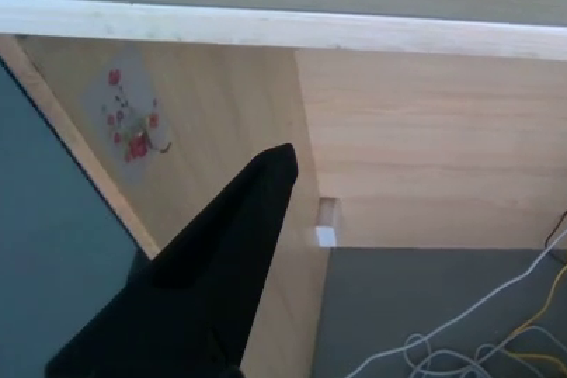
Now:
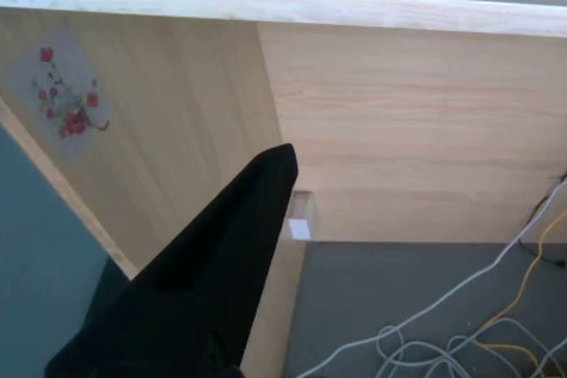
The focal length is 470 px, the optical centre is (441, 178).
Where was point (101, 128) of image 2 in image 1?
[162, 151]
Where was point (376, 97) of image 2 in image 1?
[408, 104]
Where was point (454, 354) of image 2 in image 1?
[482, 364]
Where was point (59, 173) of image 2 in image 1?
[126, 200]
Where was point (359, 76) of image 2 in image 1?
[392, 83]
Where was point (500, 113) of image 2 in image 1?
[533, 119]
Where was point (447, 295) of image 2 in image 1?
[473, 303]
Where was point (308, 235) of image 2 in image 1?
[333, 242]
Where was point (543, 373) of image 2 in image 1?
out of view
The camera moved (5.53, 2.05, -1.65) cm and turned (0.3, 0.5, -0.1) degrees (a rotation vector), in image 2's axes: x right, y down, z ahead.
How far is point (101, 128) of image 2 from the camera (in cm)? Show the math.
Match in image 1: (162, 151)
Lens distortion: small
Corrected for the turn = (162, 151) rotated by (-0.3, -0.5, 0.1) degrees = (157, 153)
Disparity in x = 157 - 101 = 56 px
Pixels from centre = 157 - 441 = -284 px
Depth = (focal length * move right - pixels from centre * move ahead) / disparity = (470 * 5.53 - (-284) * (-1.65)) / 56 = (2599.1 - 468.6) / 56 = 2130.5 / 56 = 38.0 cm
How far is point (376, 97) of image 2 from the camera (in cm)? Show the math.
Match in image 1: (408, 104)
Lens distortion: small
Corrected for the turn = (408, 104) rotated by (-0.3, -0.5, 0.1) degrees = (404, 106)
Disparity in x = 404 - 376 = 28 px
Pixels from centre = 404 - 441 = -37 px
Depth = (focal length * move right - pixels from centre * move ahead) / disparity = (470 * 5.53 - (-37) * (-1.65)) / 28 = (2599.1 - 61.05) / 28 = 2538.05 / 28 = 90.6 cm
